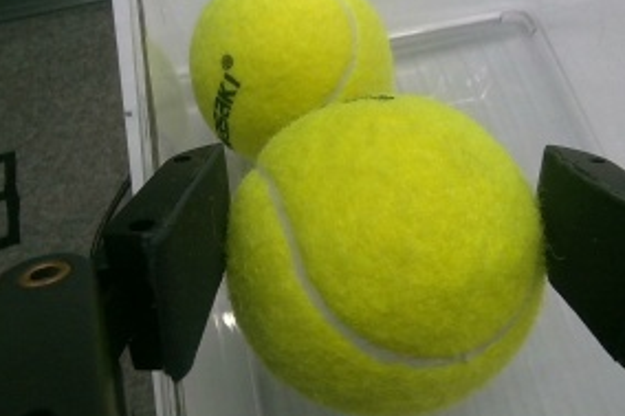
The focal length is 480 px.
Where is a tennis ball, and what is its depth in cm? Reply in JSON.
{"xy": [289, 42], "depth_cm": 13.7}
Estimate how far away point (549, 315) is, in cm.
16.5
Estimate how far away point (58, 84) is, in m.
1.050
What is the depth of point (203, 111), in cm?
15.3
